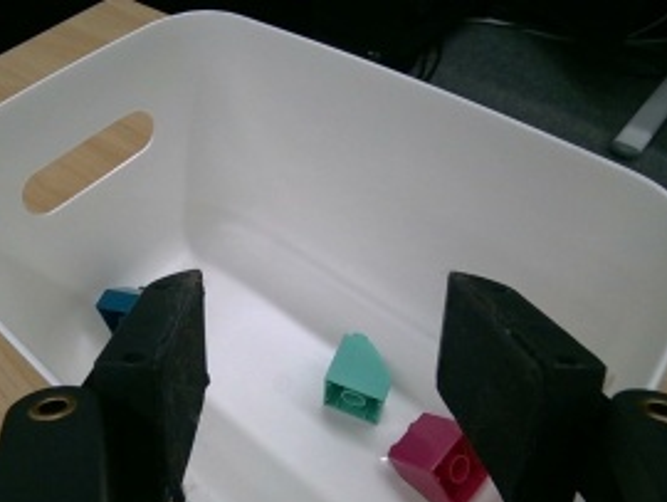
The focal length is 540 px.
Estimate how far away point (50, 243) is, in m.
0.28
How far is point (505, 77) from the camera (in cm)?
153.7
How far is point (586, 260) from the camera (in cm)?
21.5
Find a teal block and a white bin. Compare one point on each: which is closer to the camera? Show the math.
Teal block: at (356, 377), depth ≈ 26.9 cm
White bin: at (611, 211), depth ≈ 19.7 cm
Compare the depths: 19.7 < 26.9
Answer: white bin
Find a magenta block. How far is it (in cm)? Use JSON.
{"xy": [436, 458], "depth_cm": 24.6}
